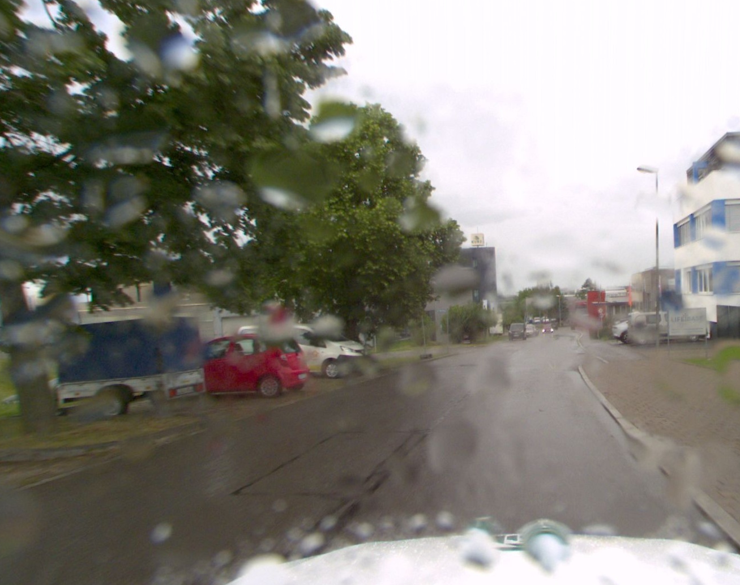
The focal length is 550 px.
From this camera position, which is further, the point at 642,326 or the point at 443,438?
the point at 642,326

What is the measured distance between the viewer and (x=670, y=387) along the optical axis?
34.6 feet

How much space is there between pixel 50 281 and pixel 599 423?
851cm

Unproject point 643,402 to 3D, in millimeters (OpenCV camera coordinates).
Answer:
(5009, 1998, 9177)

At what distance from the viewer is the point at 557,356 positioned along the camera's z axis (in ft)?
81.1

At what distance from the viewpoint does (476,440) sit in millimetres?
7086

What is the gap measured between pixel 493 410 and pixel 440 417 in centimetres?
121

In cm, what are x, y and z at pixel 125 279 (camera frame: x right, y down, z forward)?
(-366, -16, 997)

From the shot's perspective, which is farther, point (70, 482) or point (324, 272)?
point (324, 272)

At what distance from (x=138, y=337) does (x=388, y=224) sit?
785 cm

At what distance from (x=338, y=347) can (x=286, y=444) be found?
1078cm

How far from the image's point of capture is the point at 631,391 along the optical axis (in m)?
10.6

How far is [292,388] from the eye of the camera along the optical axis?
15.2m

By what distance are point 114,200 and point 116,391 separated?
3.43 metres

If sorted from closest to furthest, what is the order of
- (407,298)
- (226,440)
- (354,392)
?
(226,440), (354,392), (407,298)

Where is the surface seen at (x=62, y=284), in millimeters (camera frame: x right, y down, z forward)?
(-4364, -80, 9651)

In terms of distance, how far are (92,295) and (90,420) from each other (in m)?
2.16

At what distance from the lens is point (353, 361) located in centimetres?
1854

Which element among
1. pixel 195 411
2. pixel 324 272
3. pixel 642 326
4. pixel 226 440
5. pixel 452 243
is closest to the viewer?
pixel 226 440

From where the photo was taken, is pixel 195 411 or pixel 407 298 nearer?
pixel 195 411

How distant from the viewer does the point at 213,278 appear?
12.0 meters

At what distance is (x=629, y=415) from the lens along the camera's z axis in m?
8.08

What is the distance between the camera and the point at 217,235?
479 inches
